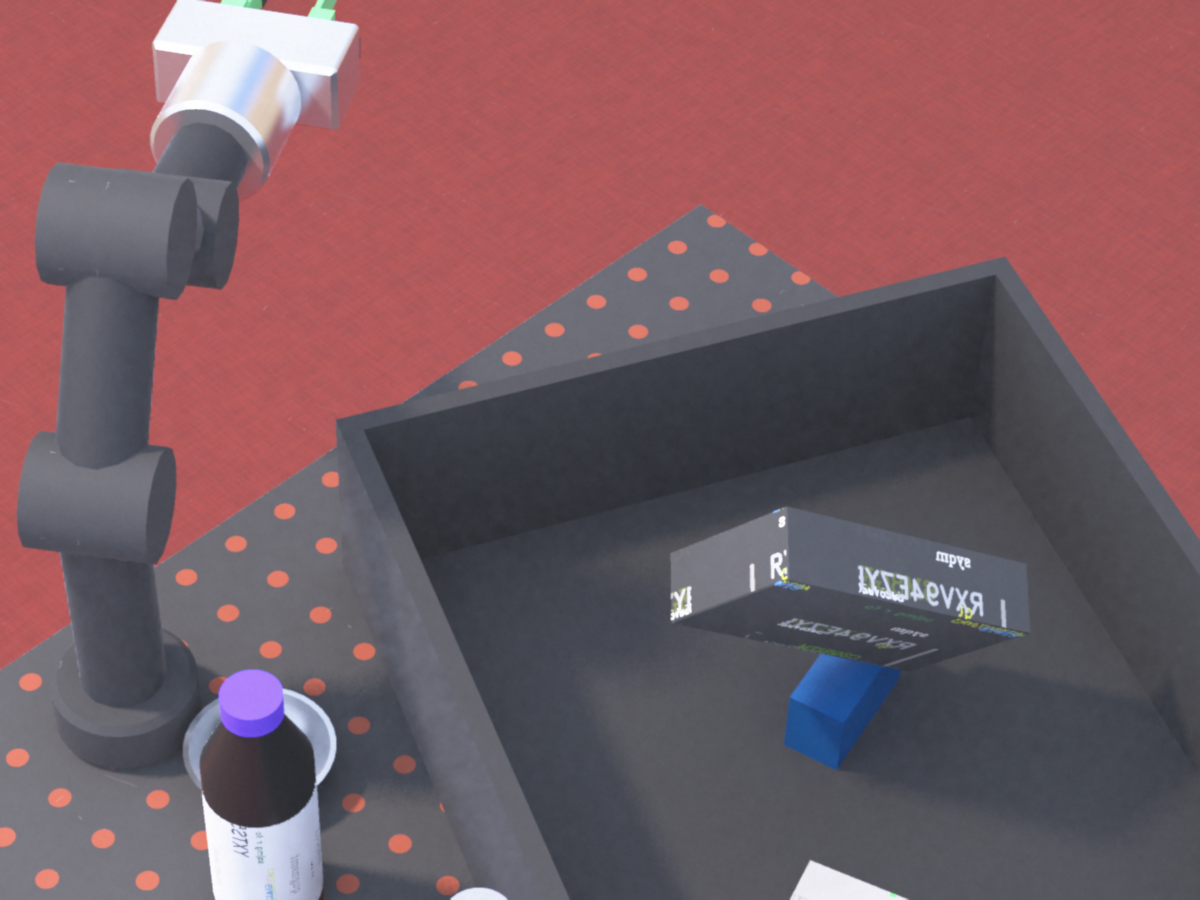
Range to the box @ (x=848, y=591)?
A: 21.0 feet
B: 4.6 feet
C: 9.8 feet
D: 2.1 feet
B
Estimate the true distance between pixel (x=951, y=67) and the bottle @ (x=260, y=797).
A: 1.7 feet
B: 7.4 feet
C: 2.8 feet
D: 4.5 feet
B
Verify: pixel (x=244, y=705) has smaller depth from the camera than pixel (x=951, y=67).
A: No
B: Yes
B
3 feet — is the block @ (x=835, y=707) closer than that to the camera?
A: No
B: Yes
A
